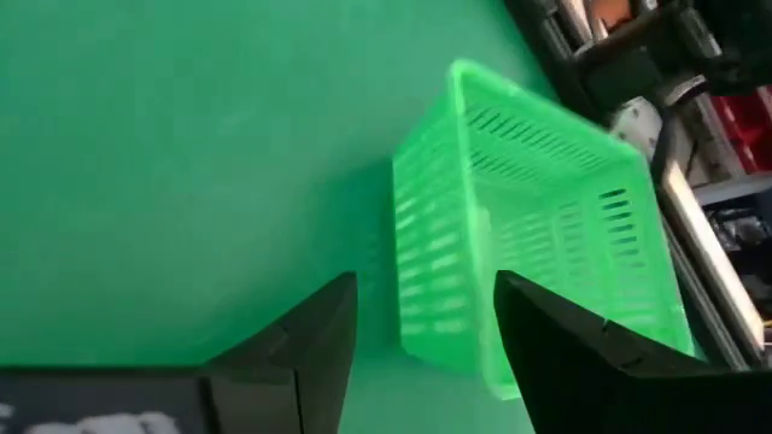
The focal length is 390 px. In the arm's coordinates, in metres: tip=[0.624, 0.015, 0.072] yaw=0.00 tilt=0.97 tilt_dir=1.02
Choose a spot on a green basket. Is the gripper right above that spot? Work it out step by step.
Green basket: pixel (524, 192)
Where the gripper would land: (323, 315)
Error right in the picture ≈ 0.112 m
Error up in the picture ≈ 0.080 m
Picture right, in the arm's axes = (cos(yaw), sin(yaw)) = (cos(0.00), sin(0.00)) = (1.000, 0.000)
Picture up, in the arm's axes = (-sin(yaw), cos(yaw)) = (0.000, 1.000)
Move = error right · picture right + error up · picture up = 0.112 · (1.000, 0.000) + 0.080 · (0.000, 1.000) = (0.112, 0.080) m
New position = tip + move = (0.624, 0.015) + (0.112, 0.080) = (0.736, 0.095) m
Distance to move = √(0.112² + 0.080²) = 0.138 m
Lined up (within 0.02 m)? 0.138 ≥ 0.02, so no
